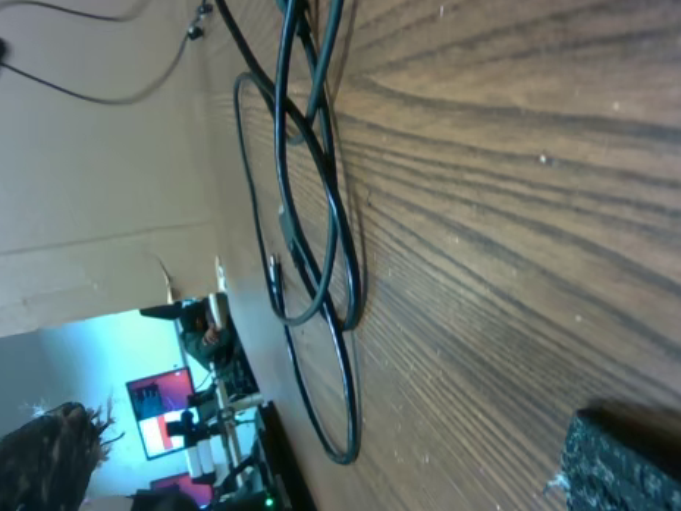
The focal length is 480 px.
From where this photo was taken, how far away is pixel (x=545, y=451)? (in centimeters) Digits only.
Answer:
10.9
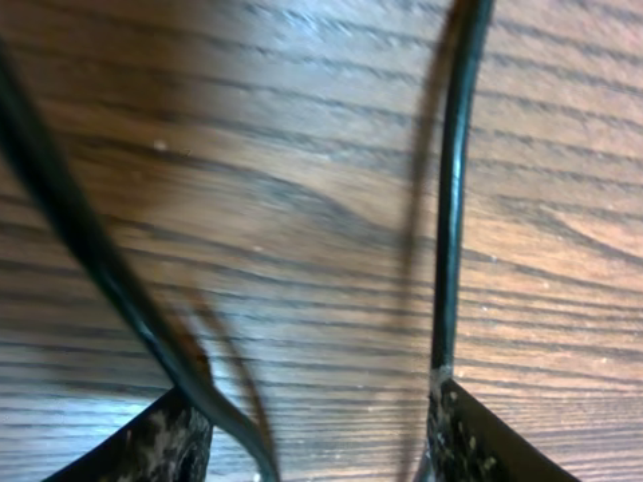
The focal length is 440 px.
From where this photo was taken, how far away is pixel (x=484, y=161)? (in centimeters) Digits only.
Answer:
9.4
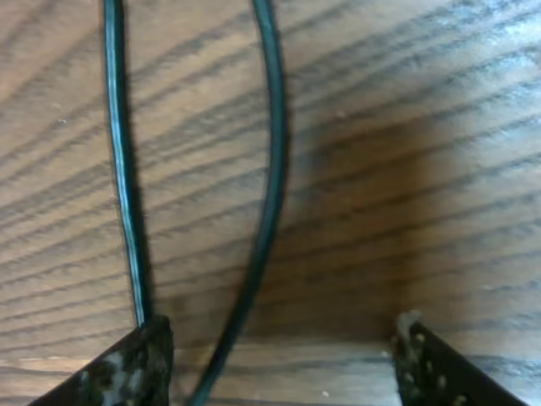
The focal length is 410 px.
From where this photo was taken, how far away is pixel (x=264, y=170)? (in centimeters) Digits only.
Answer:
10.0
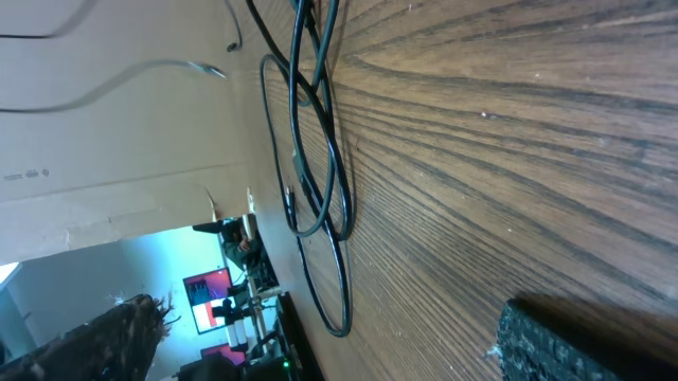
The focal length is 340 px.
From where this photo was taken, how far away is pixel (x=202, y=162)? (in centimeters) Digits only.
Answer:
94.6
